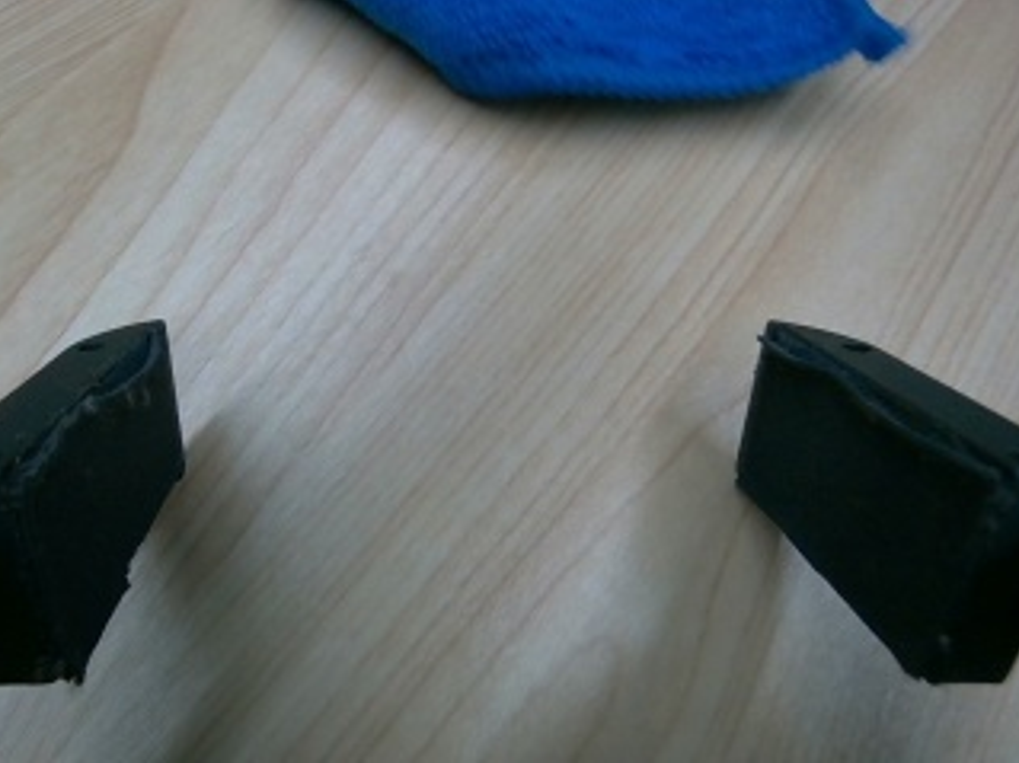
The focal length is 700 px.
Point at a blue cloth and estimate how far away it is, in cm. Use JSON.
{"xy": [659, 49], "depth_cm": 12.6}
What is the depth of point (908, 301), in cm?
11.2
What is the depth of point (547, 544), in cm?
9.6
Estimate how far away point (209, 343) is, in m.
0.108
